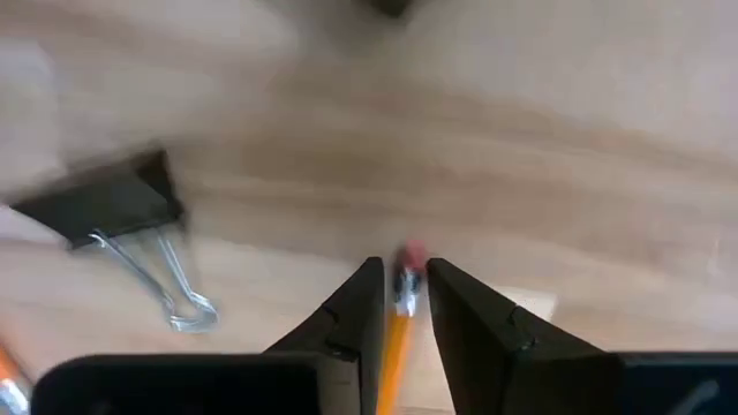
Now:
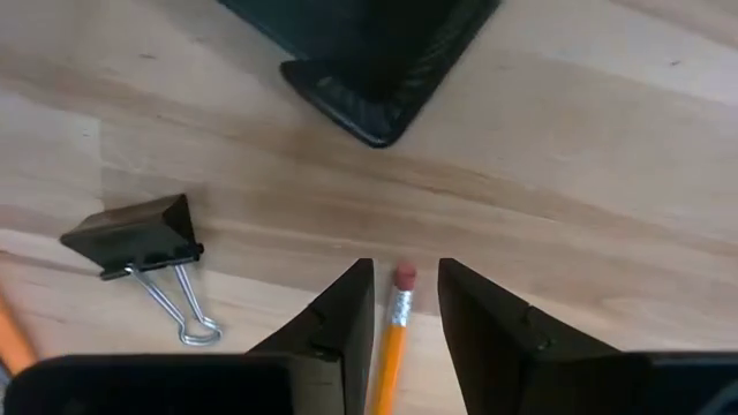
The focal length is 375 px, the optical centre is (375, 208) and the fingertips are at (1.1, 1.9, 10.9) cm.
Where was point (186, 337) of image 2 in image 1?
[174, 317]
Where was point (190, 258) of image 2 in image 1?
[168, 219]
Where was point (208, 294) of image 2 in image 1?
[197, 265]
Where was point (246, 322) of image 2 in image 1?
[243, 297]
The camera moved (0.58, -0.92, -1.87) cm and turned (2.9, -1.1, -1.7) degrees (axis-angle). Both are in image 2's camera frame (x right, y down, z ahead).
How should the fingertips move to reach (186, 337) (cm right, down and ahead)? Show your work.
Match in image 1: (174, 317)
Lens distortion: small
Corrected for the turn = (174, 317) rotated by (-2.9, 1.1, 1.7) degrees = (177, 331)
Shift in x = 177 − 186 = -9 px, too small to triangulate
Depth ≈ 13.5 cm
Right of the camera = (x − centre x) × depth / focal length = (186 − 375) × 13.5 / 375 = -6.8 cm
Down from the camera = (y − centre y) × depth / focal length = (337 − 208) × 13.5 / 375 = 4.6 cm
From the fingertips = (right, down, depth) − fingertips = (-6.8, 4.6, 13.5) − (1.1, 1.9, 10.9) = (-7.9, 2.7, 2.6) cm
Would the fingertips close on that exact spot? no
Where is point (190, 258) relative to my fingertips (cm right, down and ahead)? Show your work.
Match in image 1: (168, 219)
Lens distortion: small
Corrected for the turn = (168, 219) rotated by (-2.9, 1.1, 1.7) degrees = (176, 232)
Shift in y = 232 − 258 = -26 px
Pixels from centre = 232 − 208 = 24 px
Depth = (focal length × move down − pixels from centre × move ahead) / shift = (375 × (-0.92) − 24 × (-1.87)) / (-26) = (-345 − (-44.88)) / (-26) = -300.12 / (-26) = 11.5 cm
Right of the camera = (x − centre x) × depth / focal length = (190 − 375) × 11.5 / 375 = -5.7 cm
Down from the camera = (y − centre y) × depth / focal length = (258 − 208) × 11.5 / 375 = 1.5 cm
From the fingertips = (right, down, depth) − fingertips = (-5.7, 1.5, 11.5) − (1.1, 1.9, 10.9) = (-6.8, -0.4, 0.6) cm
Would the fingertips close on that exact spot? no
